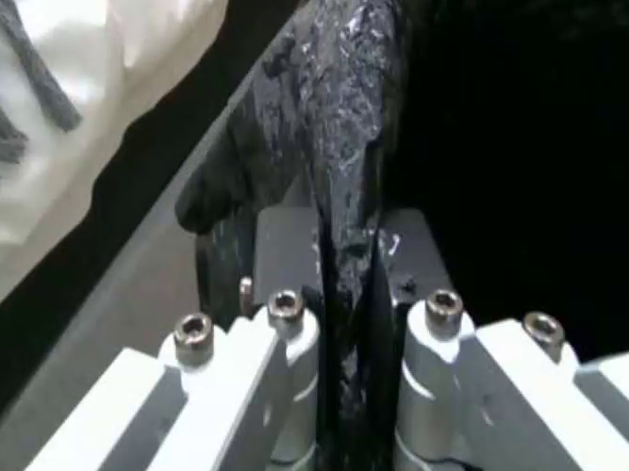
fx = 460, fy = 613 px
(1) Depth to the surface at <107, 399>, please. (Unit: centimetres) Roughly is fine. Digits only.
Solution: 7
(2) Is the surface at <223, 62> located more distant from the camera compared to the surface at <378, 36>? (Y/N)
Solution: Y.
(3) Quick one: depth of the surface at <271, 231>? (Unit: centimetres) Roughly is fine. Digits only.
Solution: 10
